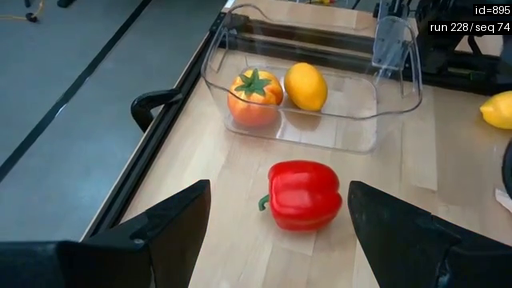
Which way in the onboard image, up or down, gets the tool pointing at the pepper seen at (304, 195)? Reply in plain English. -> The answer is down.
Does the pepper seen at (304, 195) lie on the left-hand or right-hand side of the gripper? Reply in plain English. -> Right, I think.
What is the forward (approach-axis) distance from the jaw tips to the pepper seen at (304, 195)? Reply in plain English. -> The pepper seen at (304, 195): 0.135m.
